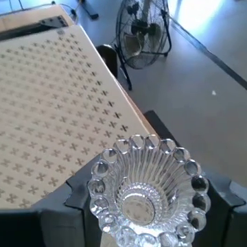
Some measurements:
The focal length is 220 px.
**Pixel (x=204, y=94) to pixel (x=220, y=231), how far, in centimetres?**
167.8 cm

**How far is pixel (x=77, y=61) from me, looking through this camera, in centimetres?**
25.7 cm

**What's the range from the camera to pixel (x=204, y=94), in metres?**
1.627 m

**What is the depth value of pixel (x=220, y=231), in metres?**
0.064 m

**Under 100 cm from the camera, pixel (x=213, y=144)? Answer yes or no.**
no

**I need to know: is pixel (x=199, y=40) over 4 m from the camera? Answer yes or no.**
no

